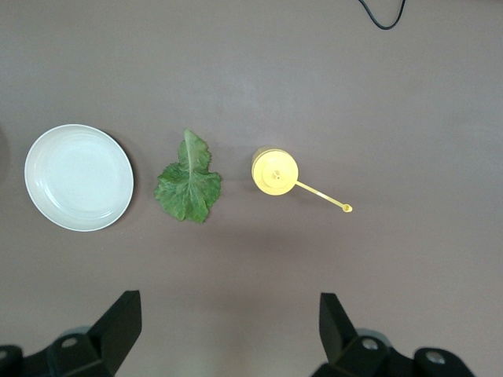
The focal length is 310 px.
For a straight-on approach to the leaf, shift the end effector 107 mm left and 12 mm up.
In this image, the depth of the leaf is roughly 563 mm.
